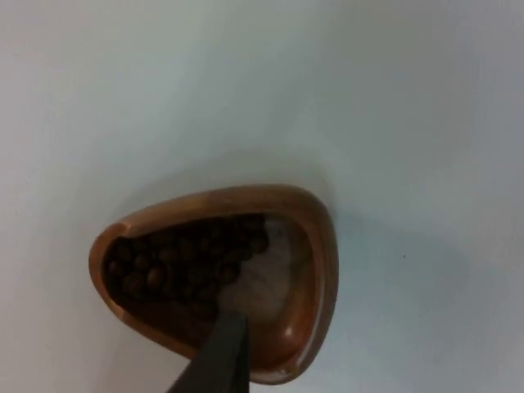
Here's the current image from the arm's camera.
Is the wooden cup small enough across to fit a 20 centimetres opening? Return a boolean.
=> true
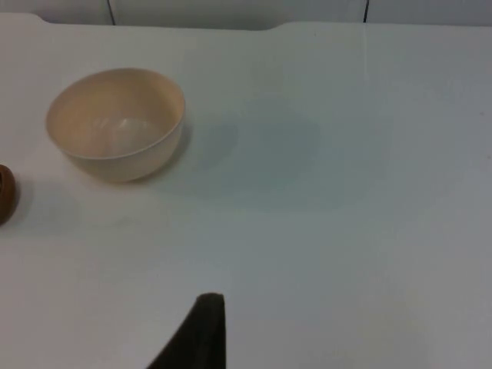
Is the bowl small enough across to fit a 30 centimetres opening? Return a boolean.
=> true
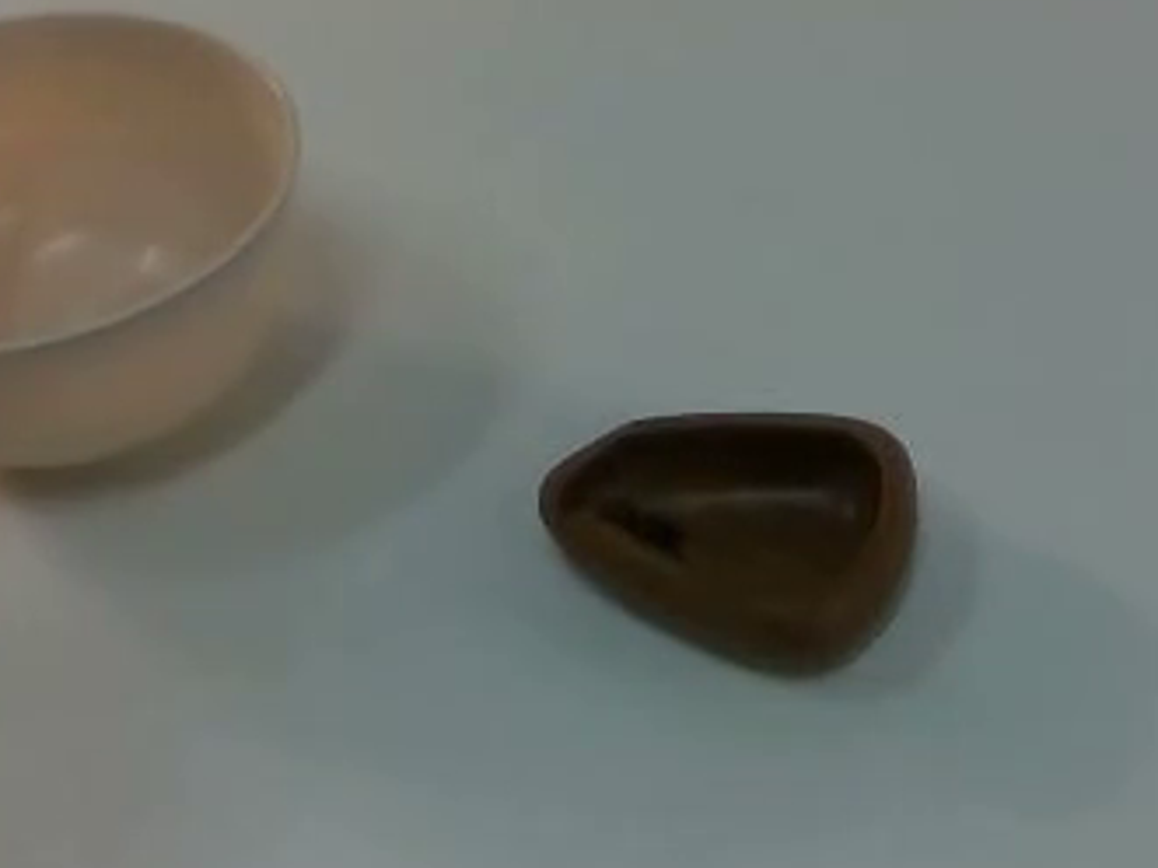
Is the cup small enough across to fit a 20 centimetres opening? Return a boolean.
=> true
